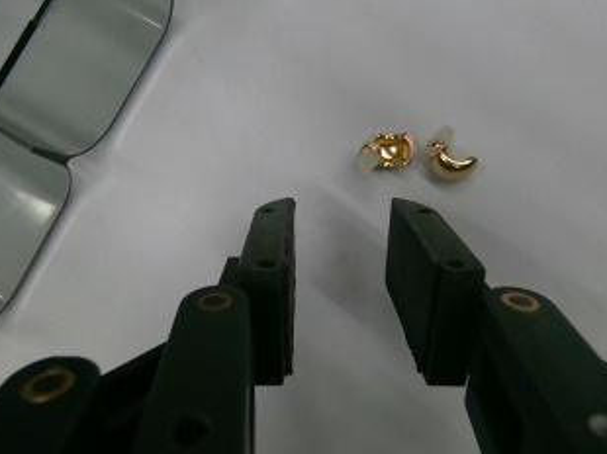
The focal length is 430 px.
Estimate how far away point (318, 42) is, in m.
0.129
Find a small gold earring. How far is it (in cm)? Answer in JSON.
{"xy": [386, 153], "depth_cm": 12.2}
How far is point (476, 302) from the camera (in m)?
0.072
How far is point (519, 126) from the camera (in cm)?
12.5
